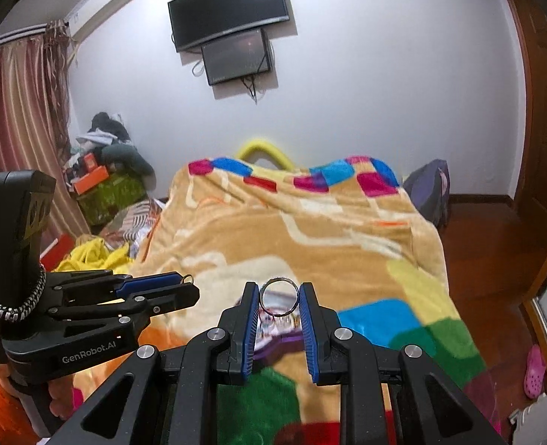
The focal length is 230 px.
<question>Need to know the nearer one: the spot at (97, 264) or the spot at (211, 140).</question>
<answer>Pretty sure it's the spot at (97, 264).</answer>
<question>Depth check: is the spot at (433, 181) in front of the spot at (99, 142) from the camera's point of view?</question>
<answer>yes</answer>
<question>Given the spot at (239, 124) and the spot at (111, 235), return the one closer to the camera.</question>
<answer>The spot at (111, 235) is closest.</answer>
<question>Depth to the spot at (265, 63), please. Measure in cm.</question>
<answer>Around 108.2cm.</answer>
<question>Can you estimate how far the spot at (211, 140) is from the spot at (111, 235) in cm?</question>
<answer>Looks like 89.0cm.</answer>
